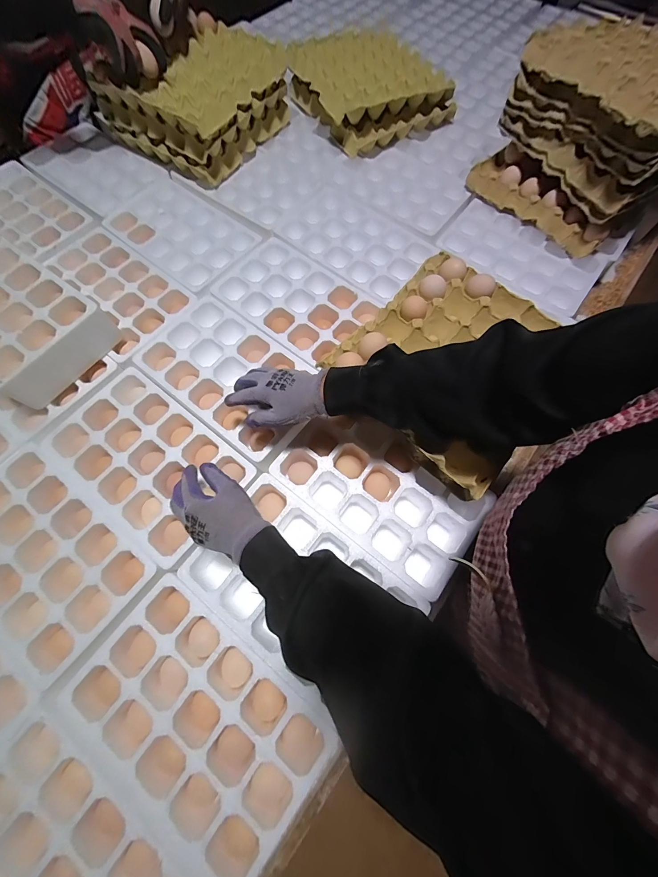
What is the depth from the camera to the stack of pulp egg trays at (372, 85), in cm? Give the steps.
Opposite edges: (291, 93), (454, 93)
True span across the view ~ 38.6 cm
Apparent span = 454 - 291 = 163 px
Focal length ~ 330 px
Distance from the camera = focal length * true span / apparent span = 330 * 38.6 / 163 = 78.1 cm
